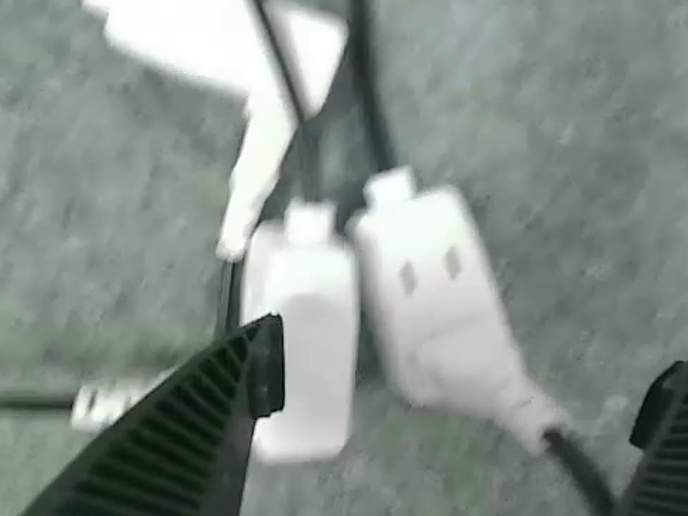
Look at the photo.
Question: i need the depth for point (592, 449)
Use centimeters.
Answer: About 18.5cm from the camera.

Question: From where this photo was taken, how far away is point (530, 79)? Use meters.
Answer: 0.174m from the camera.

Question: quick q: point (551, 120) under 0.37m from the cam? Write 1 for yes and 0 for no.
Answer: 1

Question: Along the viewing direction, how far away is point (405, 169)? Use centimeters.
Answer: The depth is 16.3cm.

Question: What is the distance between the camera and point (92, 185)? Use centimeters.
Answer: I'd say 15.5cm.

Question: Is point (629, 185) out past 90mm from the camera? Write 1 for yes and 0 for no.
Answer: 1

